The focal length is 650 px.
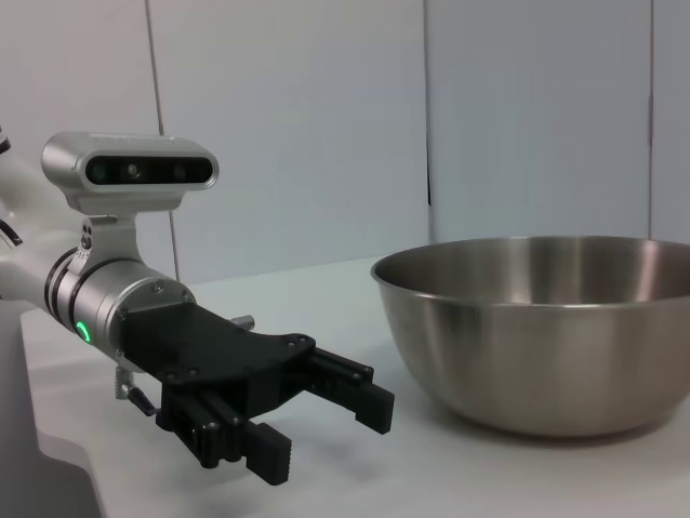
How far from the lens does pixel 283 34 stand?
0.89 m

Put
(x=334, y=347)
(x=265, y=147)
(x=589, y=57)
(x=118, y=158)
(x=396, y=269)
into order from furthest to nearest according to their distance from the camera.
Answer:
(x=265, y=147) > (x=589, y=57) > (x=334, y=347) > (x=396, y=269) > (x=118, y=158)

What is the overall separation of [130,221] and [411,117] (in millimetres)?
683

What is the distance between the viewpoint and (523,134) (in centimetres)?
84.6

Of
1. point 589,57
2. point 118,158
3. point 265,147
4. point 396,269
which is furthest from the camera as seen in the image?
point 265,147

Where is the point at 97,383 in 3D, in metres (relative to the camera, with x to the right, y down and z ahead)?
(-0.200, 0.101, 0.536)

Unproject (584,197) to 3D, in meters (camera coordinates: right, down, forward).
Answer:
(0.282, -0.073, 0.774)

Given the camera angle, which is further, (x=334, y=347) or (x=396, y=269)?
(x=334, y=347)

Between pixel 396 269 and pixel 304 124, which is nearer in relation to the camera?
pixel 396 269

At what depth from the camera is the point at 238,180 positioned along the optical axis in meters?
0.89

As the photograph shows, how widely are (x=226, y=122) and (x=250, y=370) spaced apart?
61.5 centimetres

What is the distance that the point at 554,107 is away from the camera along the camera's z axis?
795 millimetres

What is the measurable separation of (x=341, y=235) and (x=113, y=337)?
63.3cm

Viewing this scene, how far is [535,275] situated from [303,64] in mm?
527

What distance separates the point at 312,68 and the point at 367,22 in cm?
11.1

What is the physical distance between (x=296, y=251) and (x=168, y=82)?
281 millimetres

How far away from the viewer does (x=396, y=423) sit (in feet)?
1.42

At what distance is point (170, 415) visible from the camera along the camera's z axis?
0.29 m

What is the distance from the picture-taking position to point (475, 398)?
383 mm

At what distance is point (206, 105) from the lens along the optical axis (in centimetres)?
85.3

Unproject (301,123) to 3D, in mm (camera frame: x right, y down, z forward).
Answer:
(-61, -189, 916)

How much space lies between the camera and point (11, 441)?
2.601ft
